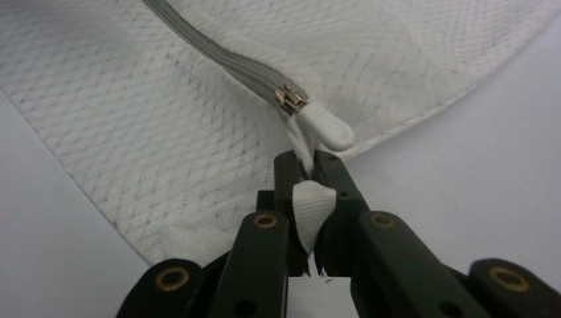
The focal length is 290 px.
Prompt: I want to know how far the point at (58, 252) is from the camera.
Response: Roughly 116 mm.

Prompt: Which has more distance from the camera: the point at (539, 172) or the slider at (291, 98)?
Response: The point at (539, 172).

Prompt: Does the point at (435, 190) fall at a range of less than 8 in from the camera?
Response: Yes.

